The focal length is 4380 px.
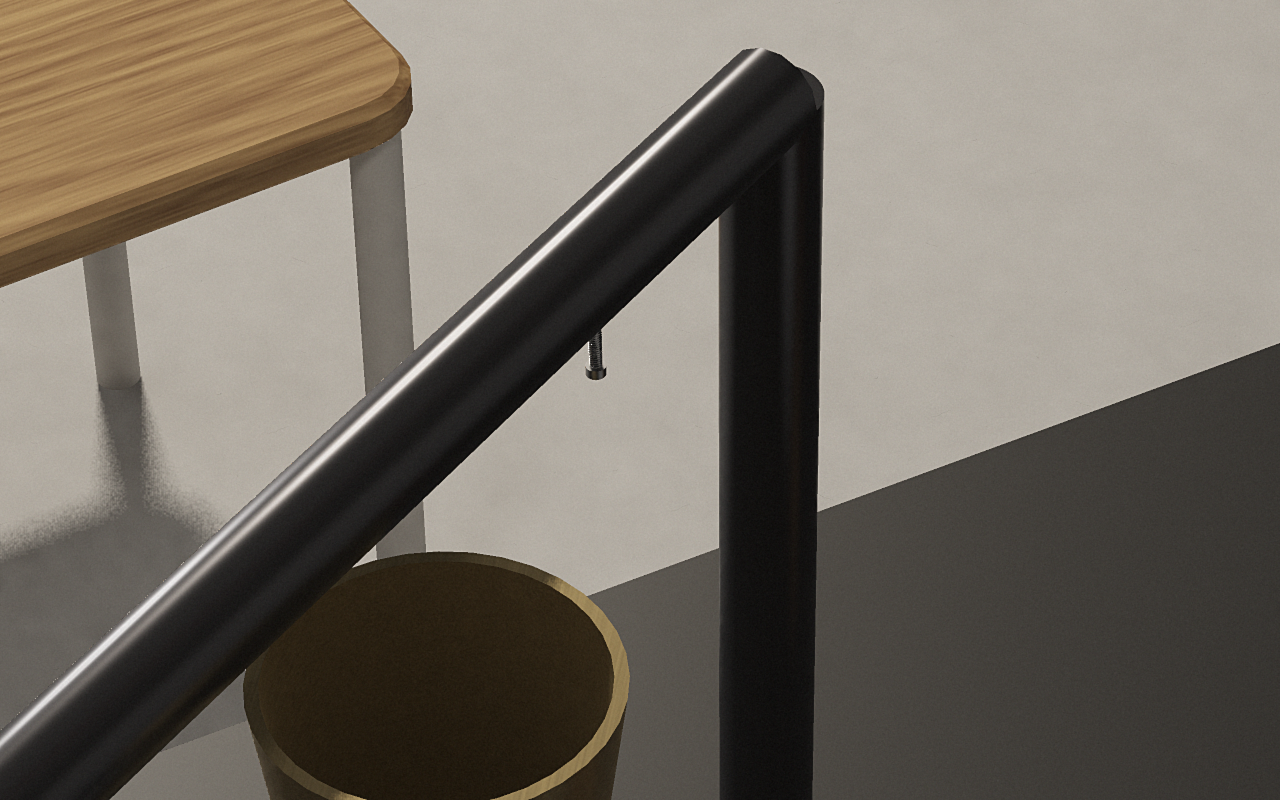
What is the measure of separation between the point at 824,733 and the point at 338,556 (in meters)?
0.422

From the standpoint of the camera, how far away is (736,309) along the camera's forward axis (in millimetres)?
1005

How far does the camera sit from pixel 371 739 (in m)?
0.898

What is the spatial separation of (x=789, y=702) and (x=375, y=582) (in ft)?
0.739

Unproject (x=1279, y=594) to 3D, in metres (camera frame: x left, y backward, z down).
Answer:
(-0.190, -1.301, 0.058)

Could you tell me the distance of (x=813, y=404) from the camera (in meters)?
1.027

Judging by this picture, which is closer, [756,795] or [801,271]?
[801,271]

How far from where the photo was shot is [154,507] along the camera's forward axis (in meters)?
2.704

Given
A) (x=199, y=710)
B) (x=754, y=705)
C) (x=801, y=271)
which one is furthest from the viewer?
(x=754, y=705)

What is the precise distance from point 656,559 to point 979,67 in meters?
0.556

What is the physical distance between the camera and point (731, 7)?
3109mm

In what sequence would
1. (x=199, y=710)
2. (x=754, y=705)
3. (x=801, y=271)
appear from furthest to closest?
(x=754, y=705) > (x=801, y=271) > (x=199, y=710)

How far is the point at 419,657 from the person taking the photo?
0.892 m

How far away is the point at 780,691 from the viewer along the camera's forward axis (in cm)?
107.9

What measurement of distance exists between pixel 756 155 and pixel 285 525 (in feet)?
0.526

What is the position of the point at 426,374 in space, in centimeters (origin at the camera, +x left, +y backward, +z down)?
(4.3, -88.5, -0.5)

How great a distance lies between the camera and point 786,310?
1002 millimetres

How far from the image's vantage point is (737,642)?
1071 millimetres

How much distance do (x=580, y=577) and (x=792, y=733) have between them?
1.562m

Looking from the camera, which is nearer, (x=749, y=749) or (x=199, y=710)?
(x=199, y=710)

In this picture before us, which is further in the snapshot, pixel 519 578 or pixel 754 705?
pixel 754 705

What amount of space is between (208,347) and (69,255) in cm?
64.0

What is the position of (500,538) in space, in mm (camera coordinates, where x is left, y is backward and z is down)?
(85, -2678, 85)
